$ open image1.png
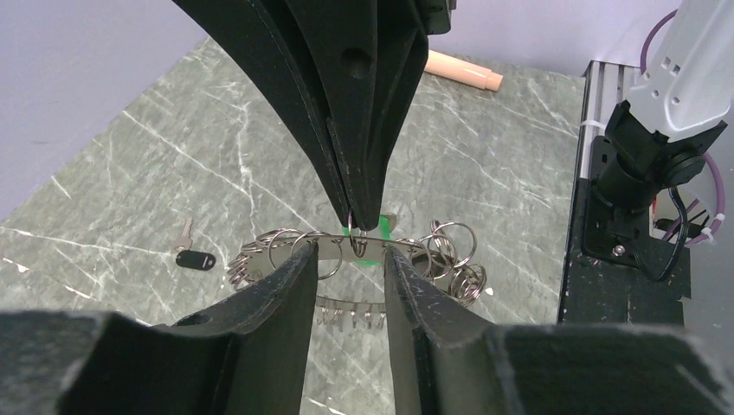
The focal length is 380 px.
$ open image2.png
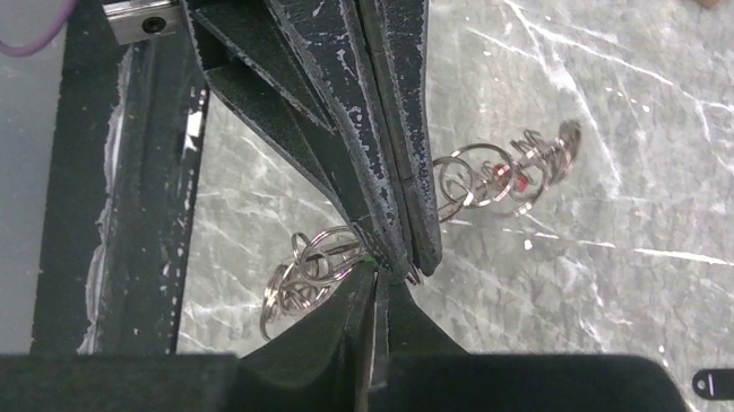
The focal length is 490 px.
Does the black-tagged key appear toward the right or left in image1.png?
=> Left.
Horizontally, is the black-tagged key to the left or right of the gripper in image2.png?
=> Right.
